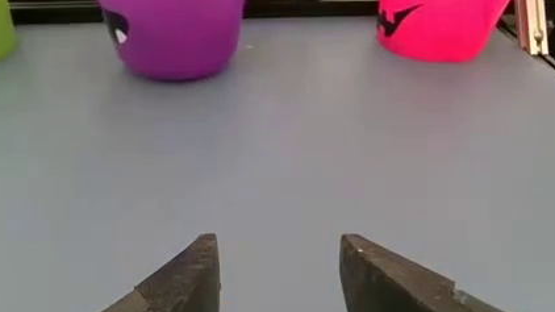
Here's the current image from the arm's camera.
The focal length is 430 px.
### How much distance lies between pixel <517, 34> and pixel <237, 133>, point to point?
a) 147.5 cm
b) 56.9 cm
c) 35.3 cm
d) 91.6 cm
c) 35.3 cm

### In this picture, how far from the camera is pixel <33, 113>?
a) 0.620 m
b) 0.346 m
b) 0.346 m

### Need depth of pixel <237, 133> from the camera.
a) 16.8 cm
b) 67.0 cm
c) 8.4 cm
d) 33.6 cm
d) 33.6 cm

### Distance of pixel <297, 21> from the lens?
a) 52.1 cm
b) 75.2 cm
a) 52.1 cm

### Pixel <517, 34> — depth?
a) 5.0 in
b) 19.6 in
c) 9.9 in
b) 19.6 in

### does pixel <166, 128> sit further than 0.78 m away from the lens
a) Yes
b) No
b) No

